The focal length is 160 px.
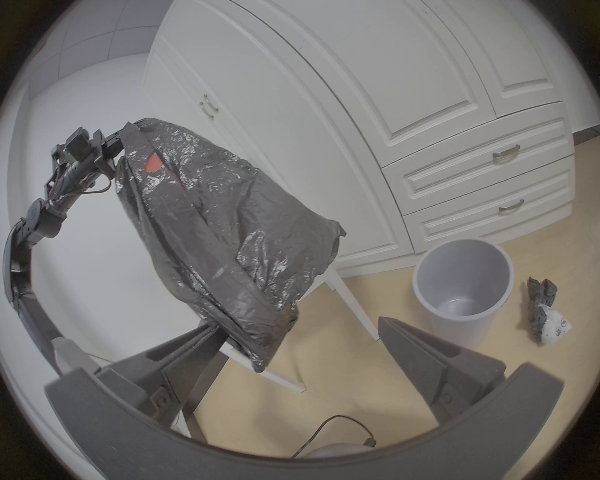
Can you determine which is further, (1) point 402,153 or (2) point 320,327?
(2) point 320,327

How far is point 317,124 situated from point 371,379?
80.3cm

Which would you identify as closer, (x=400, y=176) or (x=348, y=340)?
(x=400, y=176)

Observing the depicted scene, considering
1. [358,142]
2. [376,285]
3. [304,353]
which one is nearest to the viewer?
[358,142]

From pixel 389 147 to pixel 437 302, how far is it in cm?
48.5

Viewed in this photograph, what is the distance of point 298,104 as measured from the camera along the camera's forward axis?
0.411 m

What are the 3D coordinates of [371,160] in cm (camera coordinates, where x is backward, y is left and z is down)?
(-44.0, -21.8, -24.2)

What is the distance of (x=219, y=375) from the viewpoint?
29.15 inches

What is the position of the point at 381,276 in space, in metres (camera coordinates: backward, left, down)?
(-0.695, -0.375, 0.169)

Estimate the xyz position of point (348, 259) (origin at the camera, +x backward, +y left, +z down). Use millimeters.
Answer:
(-746, -229, 93)

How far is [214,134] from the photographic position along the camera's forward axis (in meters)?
0.593

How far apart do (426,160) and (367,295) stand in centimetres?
56.3

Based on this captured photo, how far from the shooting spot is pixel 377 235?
59.6 cm

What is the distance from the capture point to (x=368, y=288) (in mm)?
689

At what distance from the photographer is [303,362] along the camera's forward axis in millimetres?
570

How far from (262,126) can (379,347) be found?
0.867 meters

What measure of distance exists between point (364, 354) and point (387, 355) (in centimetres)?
8.2

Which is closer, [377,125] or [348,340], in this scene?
[377,125]

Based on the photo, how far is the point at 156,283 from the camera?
627 mm

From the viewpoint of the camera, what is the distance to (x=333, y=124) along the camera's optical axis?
417 millimetres

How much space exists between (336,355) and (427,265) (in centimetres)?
44.8

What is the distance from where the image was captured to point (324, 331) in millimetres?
648

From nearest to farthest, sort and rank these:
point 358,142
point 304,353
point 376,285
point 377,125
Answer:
point 377,125 → point 358,142 → point 304,353 → point 376,285
